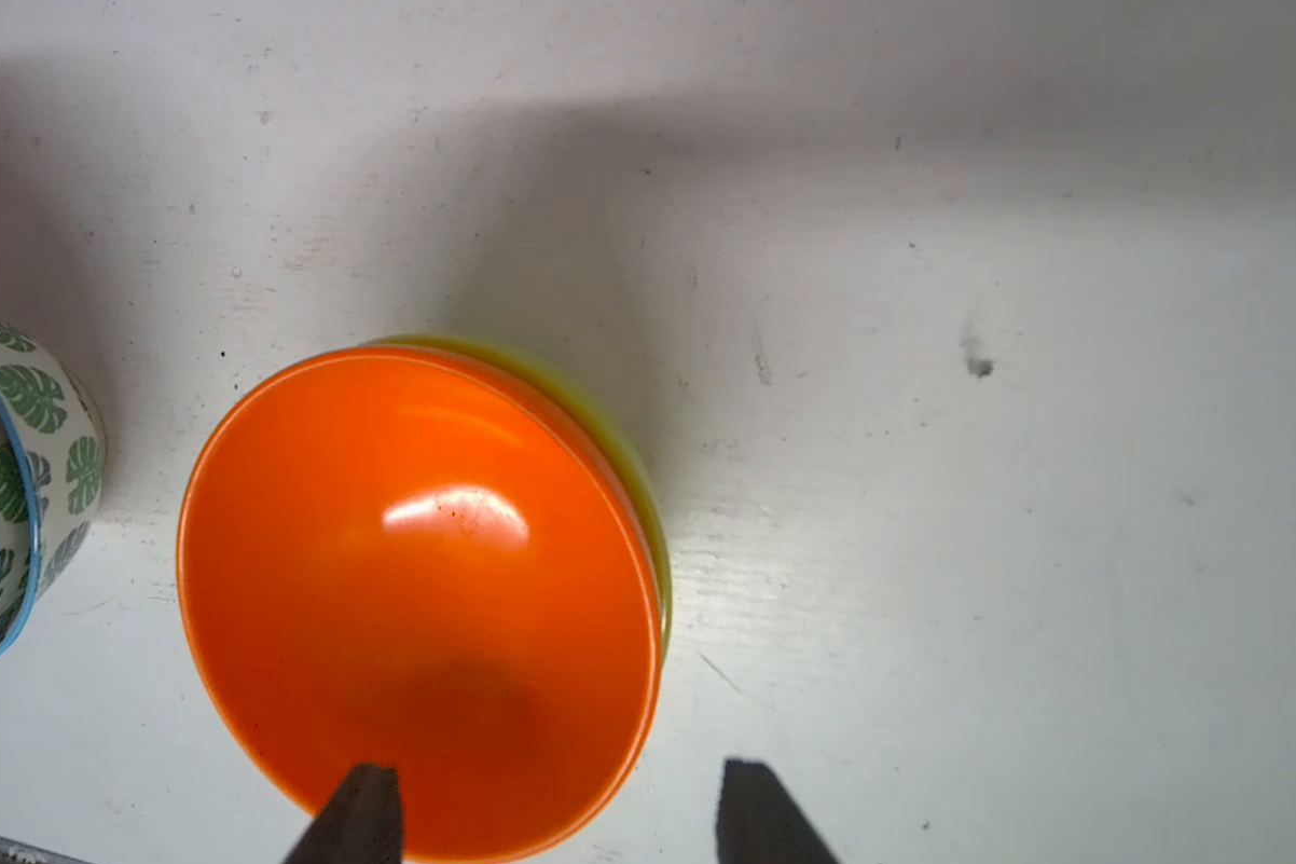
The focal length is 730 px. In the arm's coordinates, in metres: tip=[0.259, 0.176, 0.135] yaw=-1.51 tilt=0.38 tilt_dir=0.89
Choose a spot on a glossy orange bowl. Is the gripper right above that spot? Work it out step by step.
Glossy orange bowl: at (419, 591)
Spot straight below the gripper: (645, 578)
Error right in the picture ≈ -0.068 m
Error up in the picture ≈ -0.025 m
Picture right, in the arm's axes = (cos(yaw), sin(yaw)) = (cos(-1.51), sin(-1.51)) = (0.061, -0.998)
Picture up, in the arm's axes = (-sin(yaw), cos(yaw)) = (0.998, 0.061)
Move = error right * picture right + error up * picture up = -0.068 * (0.061, -0.998) + (-0.025) * (0.998, 0.061) = (-0.029, 0.066) m
New position = tip + move = (0.259, 0.176) + (-0.029, 0.066) = (0.230, 0.242) m
Distance to move = sqrt((-0.029)^2 + 0.066^2) = 0.072 m
Lined up (within 0.02 m)? 0.072 >= 0.02, so no
